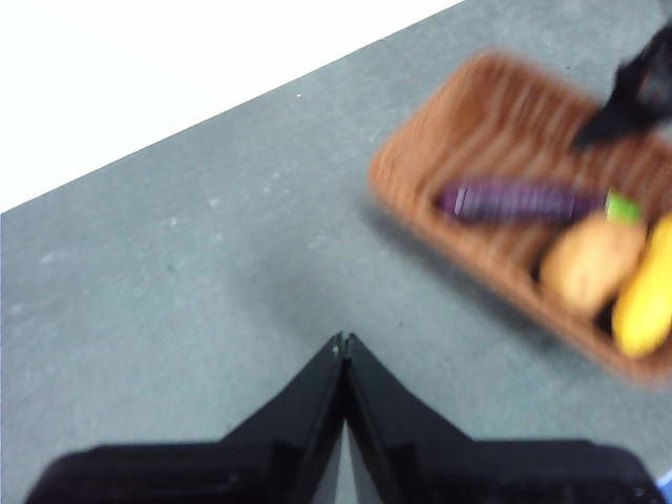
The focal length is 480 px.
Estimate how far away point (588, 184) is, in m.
0.518
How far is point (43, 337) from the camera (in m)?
0.615
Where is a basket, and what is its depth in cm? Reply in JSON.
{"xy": [502, 120], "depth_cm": 56.7}
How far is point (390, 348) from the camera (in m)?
0.529
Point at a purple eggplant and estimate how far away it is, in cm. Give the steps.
Pixel: (479, 200)
Endpoints: (538, 181), (538, 219)
Apparent size = 219 - 181 = 38 px
Actual size: about 4.0 cm
Depth = focal length * actual size / apparent size = 480 * 4.0 / 38 = 50.5 cm
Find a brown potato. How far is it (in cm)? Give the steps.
Pixel: (593, 257)
Endpoints: (562, 298), (619, 222)
Apparent size = sqrt((619 - 562)^2 + (298 - 222)^2) = 95 px
Actual size: about 8.4 cm
Depth = focal length * actual size / apparent size = 480 * 8.4 / 95 = 42.4 cm
